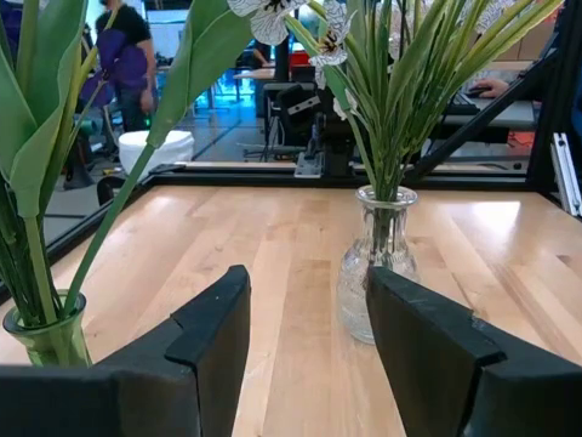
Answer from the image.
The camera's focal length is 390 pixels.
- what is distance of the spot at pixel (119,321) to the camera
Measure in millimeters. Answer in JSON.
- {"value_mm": 383}
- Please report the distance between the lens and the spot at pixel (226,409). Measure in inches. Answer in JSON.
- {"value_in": 3}
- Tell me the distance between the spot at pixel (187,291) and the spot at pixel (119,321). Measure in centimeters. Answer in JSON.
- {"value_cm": 8}
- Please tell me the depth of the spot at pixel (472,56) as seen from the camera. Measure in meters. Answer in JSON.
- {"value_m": 0.23}
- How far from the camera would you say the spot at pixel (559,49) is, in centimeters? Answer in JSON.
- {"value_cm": 65}
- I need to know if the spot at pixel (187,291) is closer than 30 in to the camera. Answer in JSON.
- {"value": true}
